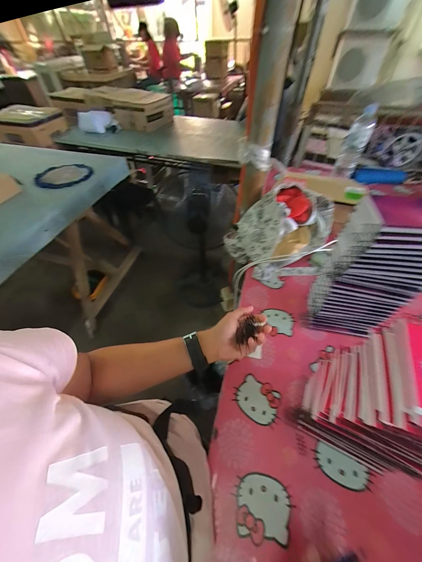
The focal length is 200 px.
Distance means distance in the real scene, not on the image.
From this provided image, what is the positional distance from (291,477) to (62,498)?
0.350 m

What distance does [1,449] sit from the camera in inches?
4.81

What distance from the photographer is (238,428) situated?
1.218ft

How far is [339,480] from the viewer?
32.5 centimetres

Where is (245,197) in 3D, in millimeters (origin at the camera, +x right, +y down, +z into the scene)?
(109, -262, 639)

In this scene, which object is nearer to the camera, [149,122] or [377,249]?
[377,249]

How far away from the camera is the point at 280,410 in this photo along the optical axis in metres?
0.385

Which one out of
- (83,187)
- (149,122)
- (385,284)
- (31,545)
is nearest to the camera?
(31,545)

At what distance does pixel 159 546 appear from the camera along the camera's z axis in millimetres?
159

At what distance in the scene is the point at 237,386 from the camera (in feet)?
1.359

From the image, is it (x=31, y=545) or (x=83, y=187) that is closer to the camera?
(x=31, y=545)

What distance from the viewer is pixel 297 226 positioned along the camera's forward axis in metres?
0.606

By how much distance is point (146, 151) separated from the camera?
60.40 inches

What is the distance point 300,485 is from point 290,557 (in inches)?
3.02

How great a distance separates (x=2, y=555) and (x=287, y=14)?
0.706 meters

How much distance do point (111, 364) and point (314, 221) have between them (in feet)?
2.016

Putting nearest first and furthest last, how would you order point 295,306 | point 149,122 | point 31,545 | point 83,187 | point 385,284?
point 31,545 → point 385,284 → point 295,306 → point 83,187 → point 149,122

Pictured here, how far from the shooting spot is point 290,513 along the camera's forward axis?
0.305 metres

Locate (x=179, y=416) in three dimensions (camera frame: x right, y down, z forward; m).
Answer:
(-0.055, 0.235, 0.354)

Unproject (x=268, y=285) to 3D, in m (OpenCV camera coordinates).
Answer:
(0.161, 0.012, 0.575)

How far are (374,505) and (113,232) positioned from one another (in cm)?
154.5

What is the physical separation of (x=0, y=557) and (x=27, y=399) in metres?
0.076

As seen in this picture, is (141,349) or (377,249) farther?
(141,349)
